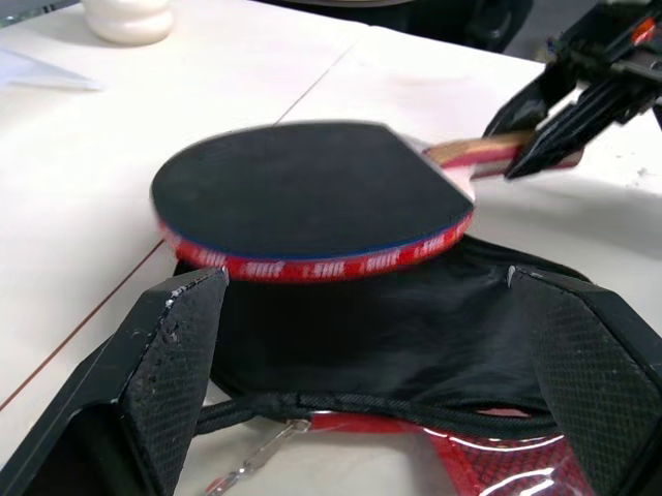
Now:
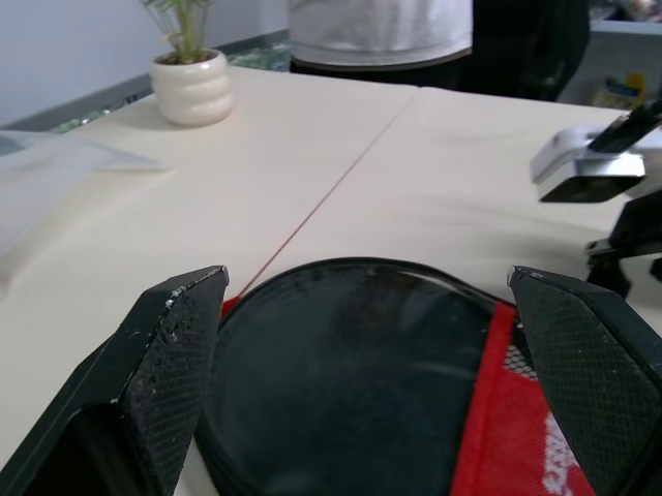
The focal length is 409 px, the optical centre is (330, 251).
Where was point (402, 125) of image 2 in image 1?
[351, 62]
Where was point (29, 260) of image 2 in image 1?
out of view
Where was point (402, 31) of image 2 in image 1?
out of view
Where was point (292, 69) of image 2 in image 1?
out of view
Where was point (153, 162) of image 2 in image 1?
[83, 80]
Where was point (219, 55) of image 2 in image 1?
out of view
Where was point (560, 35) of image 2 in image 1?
out of view
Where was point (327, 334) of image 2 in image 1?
hidden
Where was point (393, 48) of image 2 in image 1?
out of view
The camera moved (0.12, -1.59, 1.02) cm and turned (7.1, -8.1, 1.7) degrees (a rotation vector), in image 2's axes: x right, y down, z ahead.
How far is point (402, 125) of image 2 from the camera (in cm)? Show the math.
Match in image 1: (351, 62)
Lens distortion: small
Without the rotation = (351, 62) rotated by (-7.1, 8.1, -1.7) degrees = (403, 117)
Disparity in y = 117 − 125 = -8 px, too small to triangulate
Estimated depth ≈ 51.1 cm
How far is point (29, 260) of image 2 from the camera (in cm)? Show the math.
Match in image 1: out of view, so can't triangulate
Estimated depth ≈ 31.5 cm
